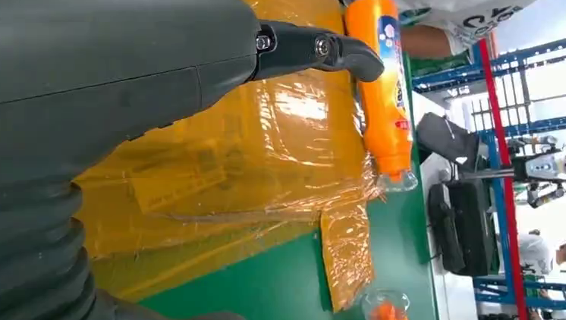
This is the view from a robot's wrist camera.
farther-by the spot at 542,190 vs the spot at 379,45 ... 3.211 m.
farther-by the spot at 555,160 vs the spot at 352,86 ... 2.908 m.
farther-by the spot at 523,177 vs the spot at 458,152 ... 2.882 m.
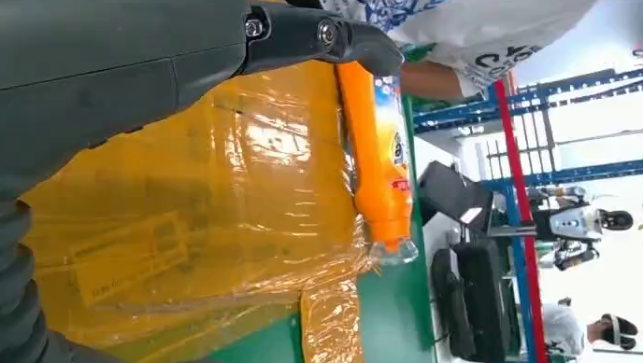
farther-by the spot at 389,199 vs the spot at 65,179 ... 0.294 m.
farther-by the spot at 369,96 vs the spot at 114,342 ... 0.279 m.
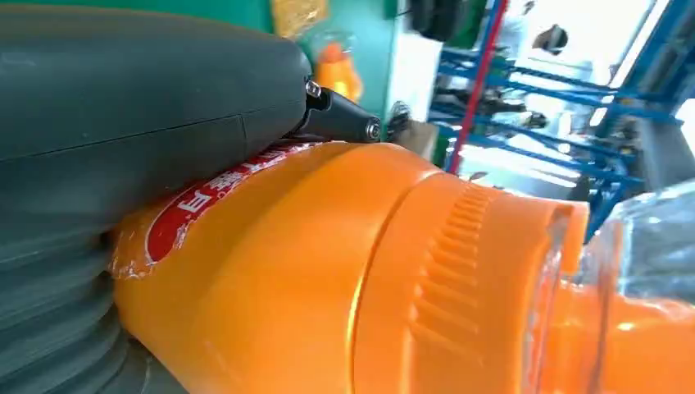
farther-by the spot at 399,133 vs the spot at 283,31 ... 0.637 m.
